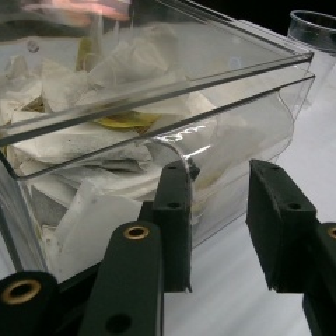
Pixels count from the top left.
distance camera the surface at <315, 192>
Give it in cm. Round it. Depth: 24 centimetres.
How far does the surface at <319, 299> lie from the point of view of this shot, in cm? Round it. Depth: 7 centimetres.
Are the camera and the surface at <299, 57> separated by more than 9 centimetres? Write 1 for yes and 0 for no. 1
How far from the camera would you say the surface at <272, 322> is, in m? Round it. Its depth is about 0.16 metres.
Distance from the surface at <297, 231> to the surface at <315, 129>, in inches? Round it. approx 11 inches
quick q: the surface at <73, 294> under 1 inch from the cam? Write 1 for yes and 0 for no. 0
